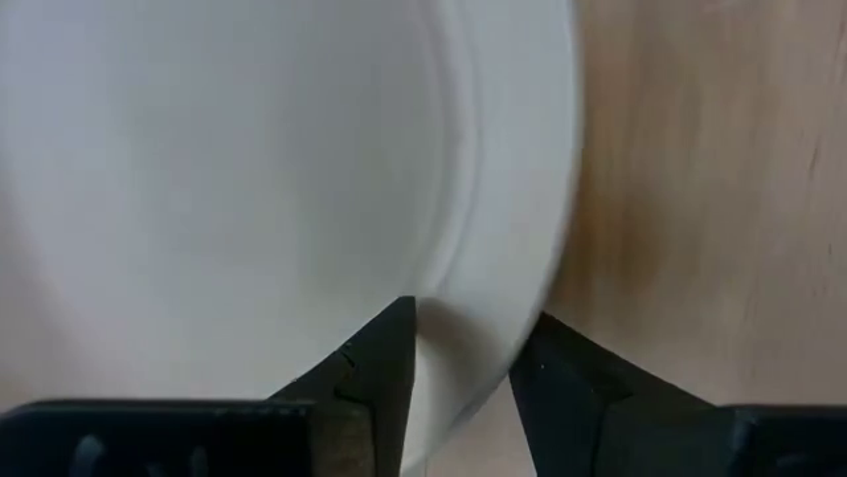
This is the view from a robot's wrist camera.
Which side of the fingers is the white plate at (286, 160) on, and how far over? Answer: 5 cm to the left
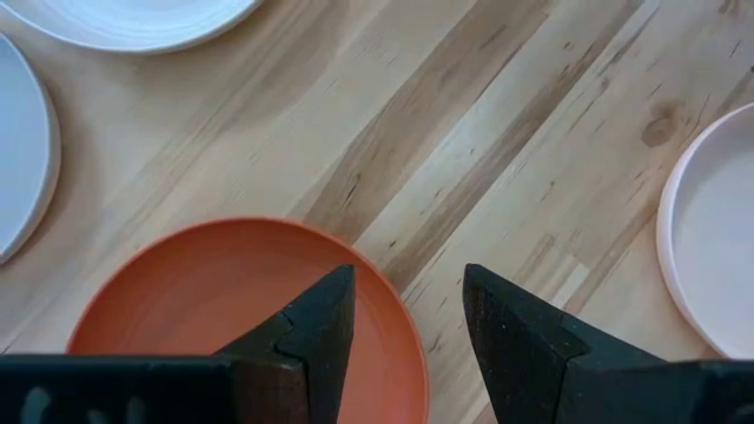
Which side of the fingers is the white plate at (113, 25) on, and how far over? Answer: 18 cm to the left
